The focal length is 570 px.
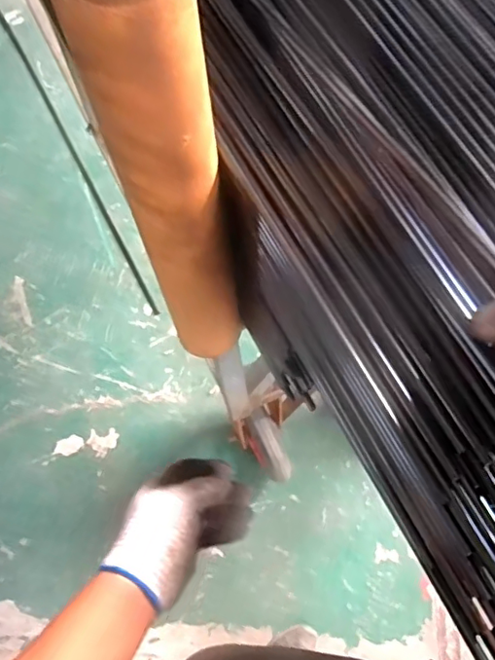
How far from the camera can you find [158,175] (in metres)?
0.484

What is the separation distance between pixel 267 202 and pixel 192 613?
1.196 meters

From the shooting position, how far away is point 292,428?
5.059ft

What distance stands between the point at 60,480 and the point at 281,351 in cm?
110.4

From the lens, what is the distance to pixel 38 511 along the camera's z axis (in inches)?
59.07

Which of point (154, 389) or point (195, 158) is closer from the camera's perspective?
point (195, 158)

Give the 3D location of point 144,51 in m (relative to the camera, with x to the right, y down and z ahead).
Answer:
(-0.064, -0.173, 0.390)

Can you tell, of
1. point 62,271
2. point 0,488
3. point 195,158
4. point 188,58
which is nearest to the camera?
point 188,58

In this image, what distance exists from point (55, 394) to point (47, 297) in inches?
12.41

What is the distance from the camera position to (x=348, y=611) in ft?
4.283

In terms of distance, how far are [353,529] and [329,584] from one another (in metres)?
0.150

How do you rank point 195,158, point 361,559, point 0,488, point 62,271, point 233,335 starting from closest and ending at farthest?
point 195,158, point 233,335, point 361,559, point 0,488, point 62,271

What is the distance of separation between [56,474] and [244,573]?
0.579m

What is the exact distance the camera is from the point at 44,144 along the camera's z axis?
6.644 ft

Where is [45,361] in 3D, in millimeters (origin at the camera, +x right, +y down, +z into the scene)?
(-586, 101, 1691)

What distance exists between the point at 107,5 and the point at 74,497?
1.360 meters

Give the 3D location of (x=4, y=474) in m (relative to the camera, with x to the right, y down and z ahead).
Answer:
(-0.665, 0.402, 1.557)

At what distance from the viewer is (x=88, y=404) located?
1.628m

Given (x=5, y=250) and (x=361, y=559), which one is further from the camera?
(x=5, y=250)

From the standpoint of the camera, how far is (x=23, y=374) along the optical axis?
166.5cm

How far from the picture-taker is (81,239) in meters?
1.877

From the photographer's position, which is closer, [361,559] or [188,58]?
[188,58]

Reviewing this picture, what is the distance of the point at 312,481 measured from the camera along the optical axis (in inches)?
57.69
